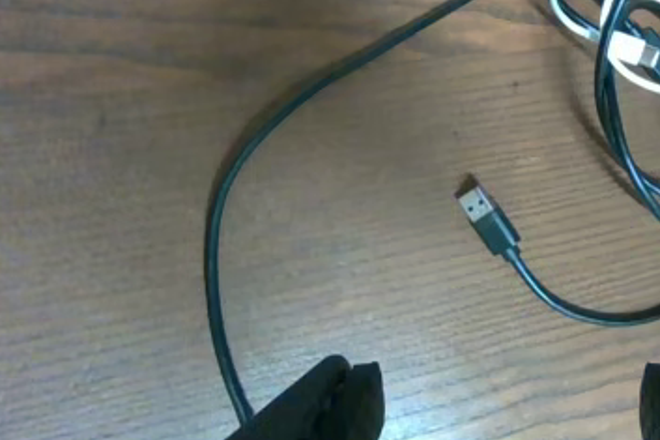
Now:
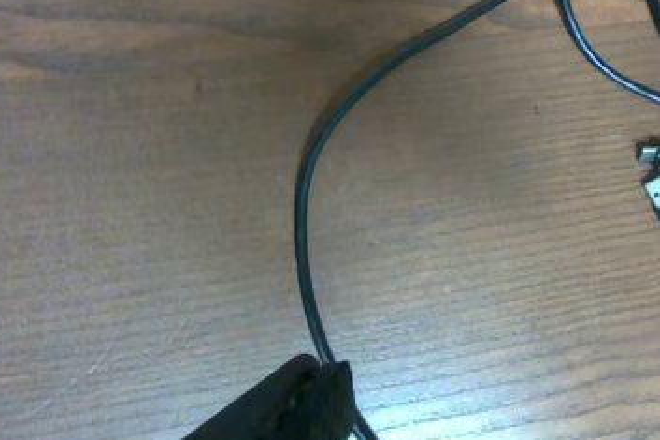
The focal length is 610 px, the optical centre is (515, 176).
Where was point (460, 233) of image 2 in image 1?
[382, 260]
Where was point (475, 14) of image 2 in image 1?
[394, 41]
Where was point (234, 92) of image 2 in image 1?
[141, 124]
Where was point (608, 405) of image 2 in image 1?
[534, 424]
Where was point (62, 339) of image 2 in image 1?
out of view
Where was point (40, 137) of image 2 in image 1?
out of view
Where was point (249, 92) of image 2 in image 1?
[157, 124]
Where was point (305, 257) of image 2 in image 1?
[220, 291]
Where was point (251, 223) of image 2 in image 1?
[161, 259]
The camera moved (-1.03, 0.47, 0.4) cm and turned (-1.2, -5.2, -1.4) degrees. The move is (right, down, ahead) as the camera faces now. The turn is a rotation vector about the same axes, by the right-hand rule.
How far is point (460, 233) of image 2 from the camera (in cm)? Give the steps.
In image 1: (382, 260)
Lens distortion: small
Corrected for the turn = (382, 260) rotated by (1.2, 5.2, 1.4) degrees = (437, 243)
Parallax in x = 437 - 460 = -23 px
Pixels from centre = 437 - 515 = -78 px
Depth = (focal length * move right - pixels from centre * move ahead) / parallax = (610 * (-1.03) - (-78) * 0.4) / (-23) = (-628.3 - (-31.2)) / (-23) = -597.1 / (-23) = 26.0 cm
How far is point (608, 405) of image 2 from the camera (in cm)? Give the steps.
In image 1: (534, 424)
Lens distortion: small
Corrected for the turn = (534, 424) rotated by (1.2, 5.2, 1.4) degrees = (583, 412)
Parallax in x = 583 - 608 = -25 px
Pixels from centre = 583 - 515 = 68 px
Depth = (focal length * move right - pixels from centre * move ahead) / parallax = (610 * (-1.03) - 68 * 0.4) / (-25) = (-628.3 - 27.2) / (-25) = -655.5 / (-25) = 26.2 cm
